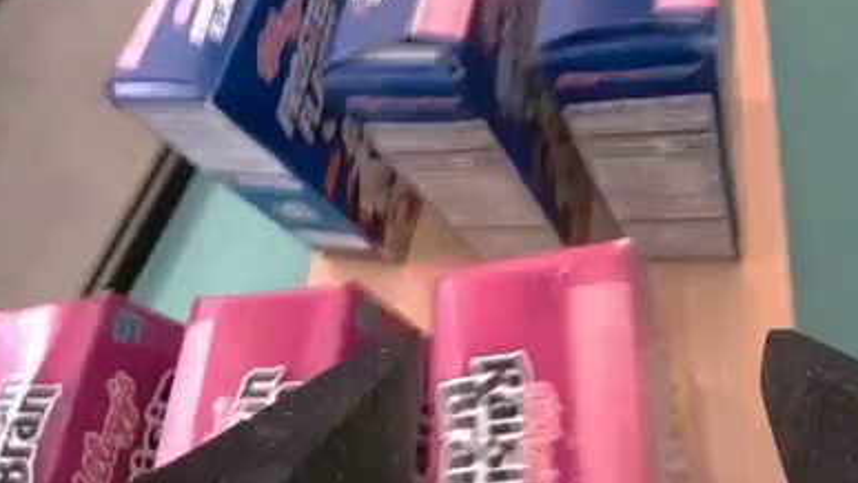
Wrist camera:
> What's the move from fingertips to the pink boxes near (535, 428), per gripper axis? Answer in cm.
0.9 left, 1.9 down, 1.0 forward
